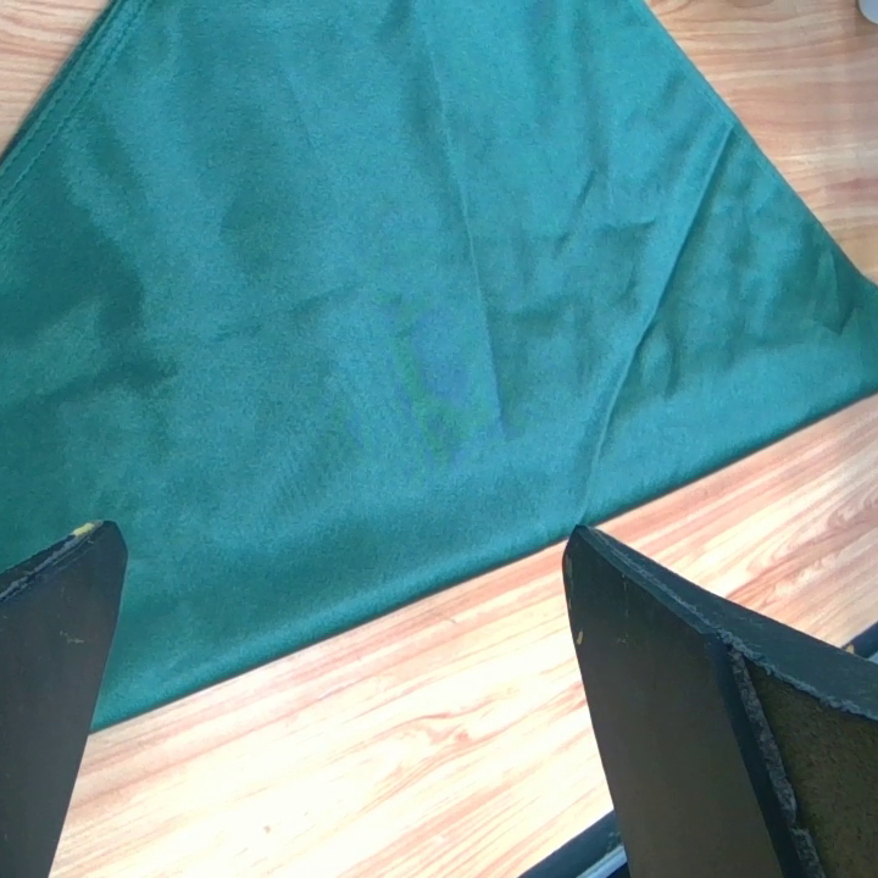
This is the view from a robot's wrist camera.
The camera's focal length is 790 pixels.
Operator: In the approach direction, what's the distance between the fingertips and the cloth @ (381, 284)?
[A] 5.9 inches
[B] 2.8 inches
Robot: A
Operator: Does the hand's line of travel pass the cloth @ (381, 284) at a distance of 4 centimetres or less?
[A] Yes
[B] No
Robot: B
